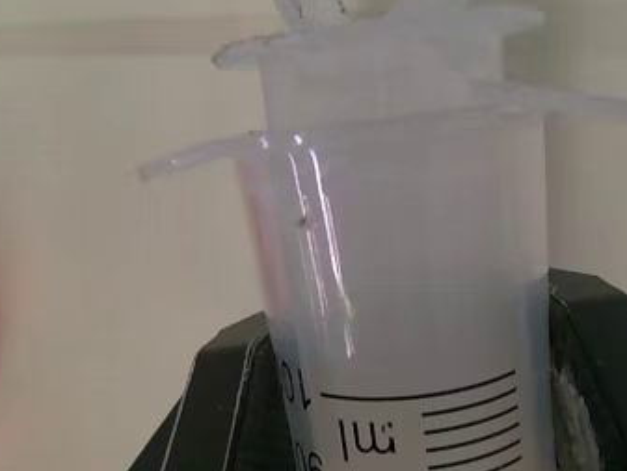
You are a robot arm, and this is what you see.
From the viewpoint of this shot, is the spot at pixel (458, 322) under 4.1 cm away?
no
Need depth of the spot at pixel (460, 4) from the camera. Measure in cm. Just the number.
8
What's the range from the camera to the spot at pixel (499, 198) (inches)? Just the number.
3
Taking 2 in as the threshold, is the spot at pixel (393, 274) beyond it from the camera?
yes
